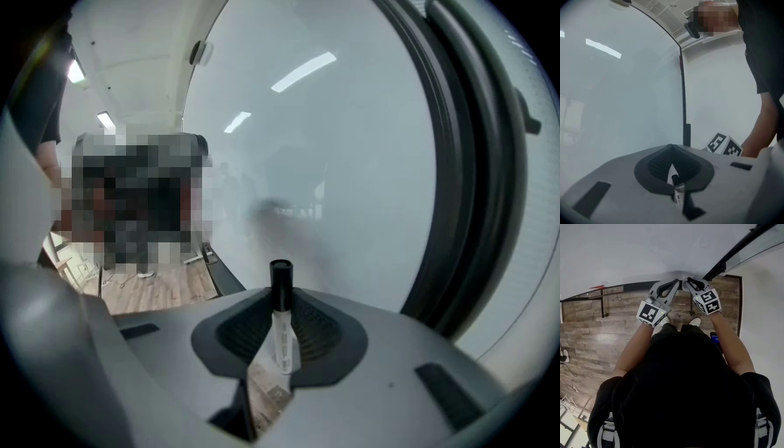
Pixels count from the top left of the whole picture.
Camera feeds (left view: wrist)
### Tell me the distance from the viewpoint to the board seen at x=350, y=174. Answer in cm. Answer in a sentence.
The board seen at x=350, y=174 is at a depth of 8 centimetres.

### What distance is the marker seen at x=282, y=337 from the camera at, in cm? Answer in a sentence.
The marker seen at x=282, y=337 appears at a camera distance of 10 centimetres.

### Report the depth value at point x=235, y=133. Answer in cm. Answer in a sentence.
The estimated depth of point x=235, y=133 from the camera is 18 centimetres.

